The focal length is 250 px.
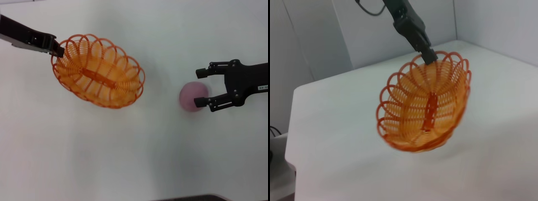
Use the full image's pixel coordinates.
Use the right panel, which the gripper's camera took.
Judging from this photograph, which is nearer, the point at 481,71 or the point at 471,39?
the point at 481,71

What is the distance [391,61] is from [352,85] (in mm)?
206

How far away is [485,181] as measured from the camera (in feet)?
1.216

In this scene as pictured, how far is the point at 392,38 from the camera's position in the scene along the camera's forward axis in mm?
939

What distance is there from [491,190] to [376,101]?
0.386 meters

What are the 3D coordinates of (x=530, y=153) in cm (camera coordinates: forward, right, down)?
(40.6, 19.6, 8.2)

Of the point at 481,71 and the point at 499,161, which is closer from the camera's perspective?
the point at 499,161

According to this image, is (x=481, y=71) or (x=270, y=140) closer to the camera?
(x=481, y=71)

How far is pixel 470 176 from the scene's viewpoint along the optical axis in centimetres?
38.5

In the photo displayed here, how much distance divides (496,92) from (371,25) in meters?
0.516

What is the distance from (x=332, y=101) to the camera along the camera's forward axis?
0.716 m

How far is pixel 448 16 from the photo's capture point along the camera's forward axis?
0.968 m

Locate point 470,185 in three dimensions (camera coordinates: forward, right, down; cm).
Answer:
(37.0, 9.2, 12.2)

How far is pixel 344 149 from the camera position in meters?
0.504

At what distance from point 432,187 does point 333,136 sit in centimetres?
26.9

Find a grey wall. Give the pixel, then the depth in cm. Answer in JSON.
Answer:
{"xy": [366, 29], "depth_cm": 89.8}

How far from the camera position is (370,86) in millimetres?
760

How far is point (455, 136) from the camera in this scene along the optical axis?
476mm
